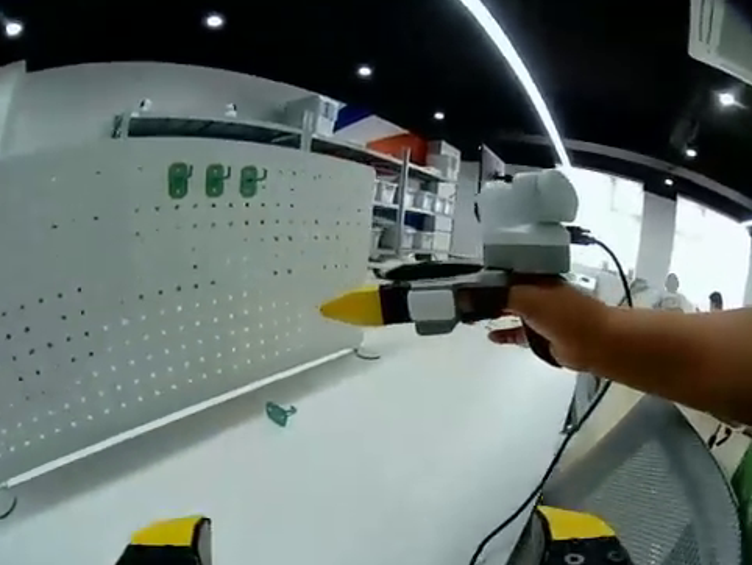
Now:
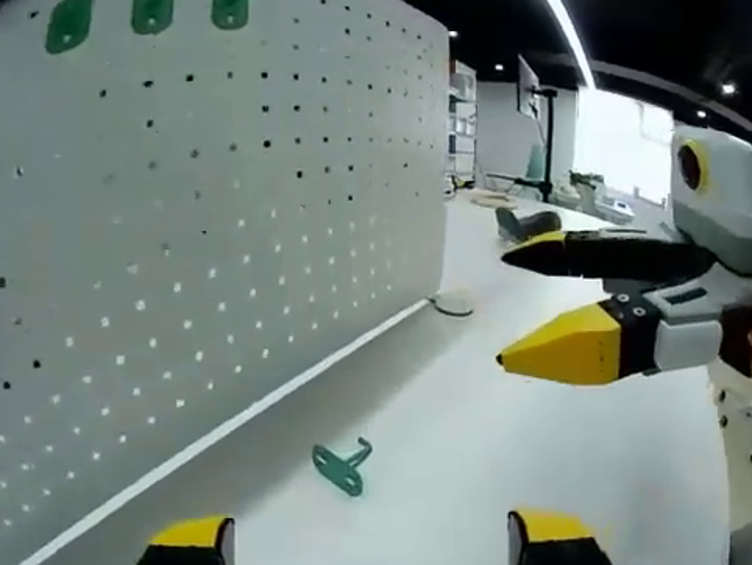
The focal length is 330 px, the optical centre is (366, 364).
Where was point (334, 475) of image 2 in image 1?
[276, 416]
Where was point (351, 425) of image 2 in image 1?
[288, 402]
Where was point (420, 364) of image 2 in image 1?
[334, 380]
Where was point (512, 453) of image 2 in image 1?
[371, 420]
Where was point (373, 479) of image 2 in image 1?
[296, 425]
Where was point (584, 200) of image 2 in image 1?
hidden
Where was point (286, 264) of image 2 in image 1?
[264, 317]
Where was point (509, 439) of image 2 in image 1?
[372, 414]
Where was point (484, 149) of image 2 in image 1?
[461, 228]
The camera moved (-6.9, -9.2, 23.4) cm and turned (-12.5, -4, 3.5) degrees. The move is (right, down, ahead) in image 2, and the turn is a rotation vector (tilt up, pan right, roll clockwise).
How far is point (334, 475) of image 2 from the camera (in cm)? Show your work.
Same point in image 1: (276, 416)
Lens distortion: small
With the camera's turn undone = (276, 416) rotated by (12.5, 4, -3.5) degrees = (302, 348)
Disparity in y = 348 − 475 = -127 px
Pixels from centre = 348 − 364 = -16 px
Depth = (focal length × move down − pixels from centre × move ahead) ÷ disparity = (330 × (-9.2) − (-16) × 23.4) ÷ (-127) = (-3036 − (-374.4)) ÷ (-127) = -2661.6 ÷ (-127) = 21.0 cm
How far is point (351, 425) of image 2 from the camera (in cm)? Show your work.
Same point in image 1: (288, 402)
Lens distortion: small
With the camera's turn undone = (288, 402) rotated by (12.5, 4, -3.5) degrees = (312, 334)
Disparity in y = 334 − 425 = -91 px
Pixels from centre = 334 − 364 = -30 px
Depth = (focal length × move down − pixels from centre × move ahead) ÷ disparity = (330 × (-9.2) − (-30) × 23.4) ÷ (-91) = (-3036 − (-702)) ÷ (-91) = -2334 ÷ (-91) = 25.6 cm
